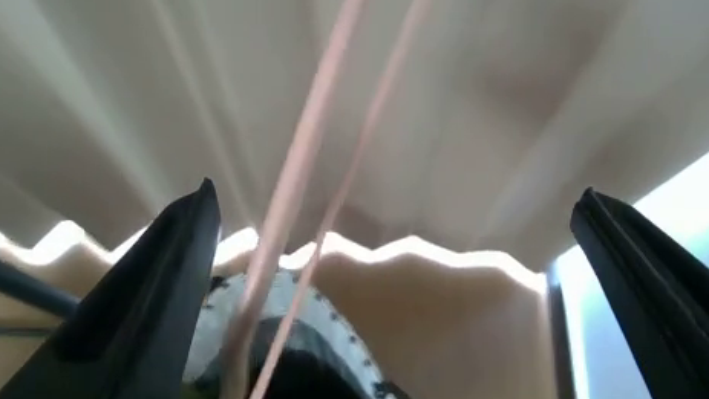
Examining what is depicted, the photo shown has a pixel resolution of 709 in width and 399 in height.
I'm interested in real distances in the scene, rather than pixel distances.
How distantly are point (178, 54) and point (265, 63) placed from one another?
96 millimetres

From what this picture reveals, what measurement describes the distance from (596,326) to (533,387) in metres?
0.20

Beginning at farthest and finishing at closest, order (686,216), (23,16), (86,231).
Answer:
(86,231) > (686,216) > (23,16)

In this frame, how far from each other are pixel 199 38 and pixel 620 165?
0.58 metres

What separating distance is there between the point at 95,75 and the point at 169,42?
10.0cm

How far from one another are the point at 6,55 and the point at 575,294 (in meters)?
0.95

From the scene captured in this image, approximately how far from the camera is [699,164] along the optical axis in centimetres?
65.5

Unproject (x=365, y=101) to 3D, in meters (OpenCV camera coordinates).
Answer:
(0.015, -0.134, 0.689)

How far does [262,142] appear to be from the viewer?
2.439 feet

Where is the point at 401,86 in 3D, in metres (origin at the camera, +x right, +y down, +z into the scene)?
(0.063, -0.149, 0.663)

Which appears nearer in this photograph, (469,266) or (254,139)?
(254,139)

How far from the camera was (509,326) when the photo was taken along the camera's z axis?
1.02m

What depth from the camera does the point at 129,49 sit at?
1.748 feet

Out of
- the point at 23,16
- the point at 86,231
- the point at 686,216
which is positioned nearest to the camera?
the point at 23,16

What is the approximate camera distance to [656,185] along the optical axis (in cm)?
72.6

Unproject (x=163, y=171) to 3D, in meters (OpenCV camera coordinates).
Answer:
(-0.297, -0.043, 0.778)

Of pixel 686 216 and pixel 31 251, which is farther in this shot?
pixel 31 251

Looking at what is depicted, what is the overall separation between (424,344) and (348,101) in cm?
56.4

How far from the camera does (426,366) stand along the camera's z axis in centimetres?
99.6

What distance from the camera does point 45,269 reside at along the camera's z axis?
3.305ft

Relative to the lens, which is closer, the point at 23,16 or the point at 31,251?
the point at 23,16

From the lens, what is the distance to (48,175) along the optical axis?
0.75m

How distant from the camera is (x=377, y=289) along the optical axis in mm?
1044
